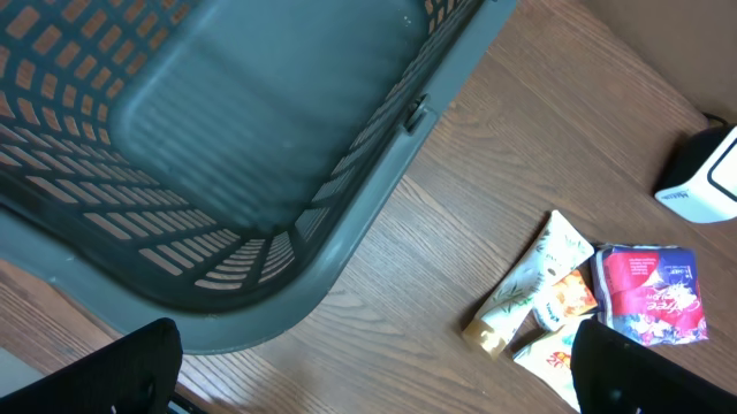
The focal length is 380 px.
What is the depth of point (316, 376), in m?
0.45
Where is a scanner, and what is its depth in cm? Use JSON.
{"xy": [705, 178], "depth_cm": 48.6}
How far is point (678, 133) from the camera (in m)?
0.56
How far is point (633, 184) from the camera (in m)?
0.54
